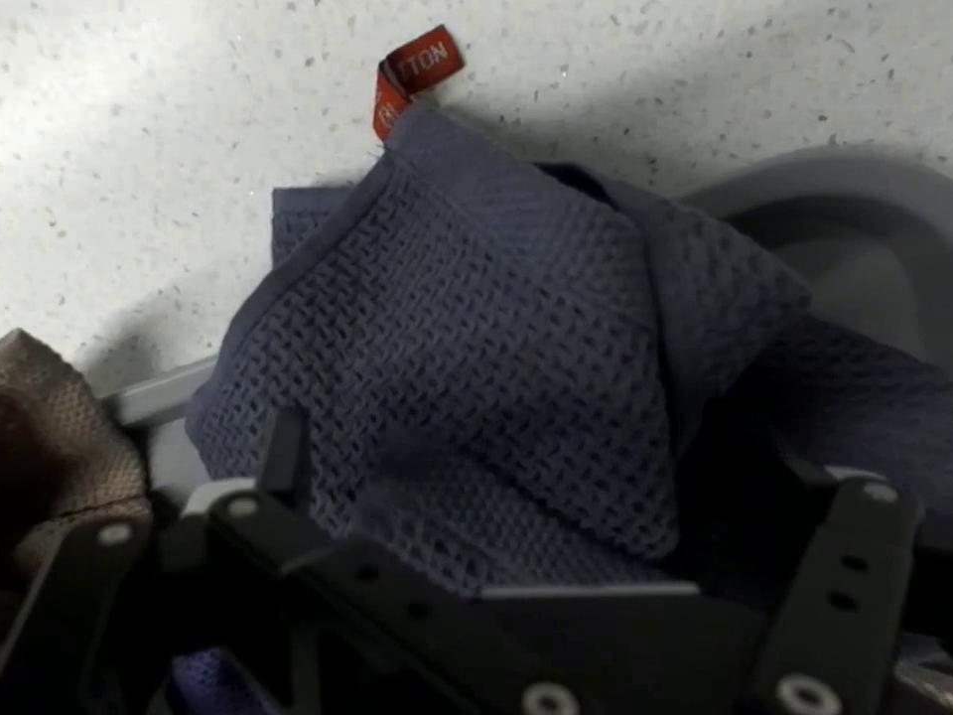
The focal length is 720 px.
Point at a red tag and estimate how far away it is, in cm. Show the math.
Pixel: (426, 62)
Opposite edges: (373, 109), (452, 37)
Size in pixels = √((452 − 373)² + (109 − 37)²) = 107 px
Real size ≈ 3.1 cm
Depth = focal length × real size ÷ size in pixels = 720 × 3.1 ÷ 107 = 20.9 cm
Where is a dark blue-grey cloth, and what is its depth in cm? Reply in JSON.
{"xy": [473, 327], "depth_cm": 16.2}
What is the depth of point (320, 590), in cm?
8.9
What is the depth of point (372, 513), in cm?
16.1
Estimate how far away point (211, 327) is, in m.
0.247
